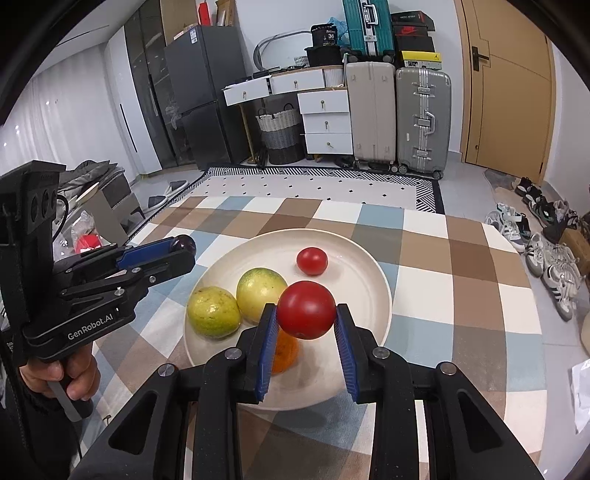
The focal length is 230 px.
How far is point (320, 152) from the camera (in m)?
1.53
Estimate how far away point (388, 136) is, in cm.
124.4
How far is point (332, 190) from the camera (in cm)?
127.8
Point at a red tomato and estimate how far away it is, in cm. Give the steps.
Location: (306, 307)
Endpoints: (280, 297), (332, 323)
Span in the image = √((332 - 280)² + (323 - 297)²) = 58 px
Physical span ≈ 2.9 cm
Depth = focal length × physical span / span in the image = 230 × 2.9 / 58 = 11.5 cm
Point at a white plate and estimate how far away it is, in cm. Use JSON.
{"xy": [355, 279], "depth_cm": 22.4}
